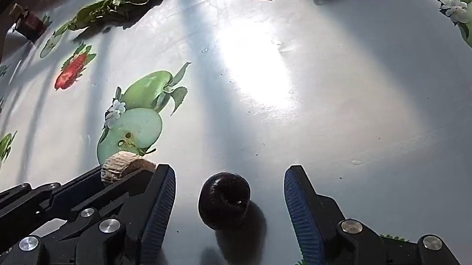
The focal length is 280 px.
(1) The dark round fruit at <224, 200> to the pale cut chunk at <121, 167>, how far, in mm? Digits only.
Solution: 67
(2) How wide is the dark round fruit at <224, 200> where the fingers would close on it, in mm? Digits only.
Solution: 23
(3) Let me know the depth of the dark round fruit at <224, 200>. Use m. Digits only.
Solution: 0.117
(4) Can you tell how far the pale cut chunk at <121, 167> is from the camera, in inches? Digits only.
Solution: 5.9
